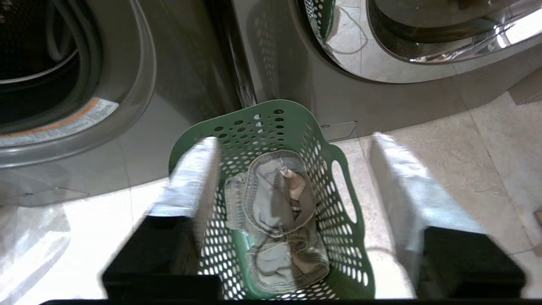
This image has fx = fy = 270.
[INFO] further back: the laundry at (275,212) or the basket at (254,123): laundry
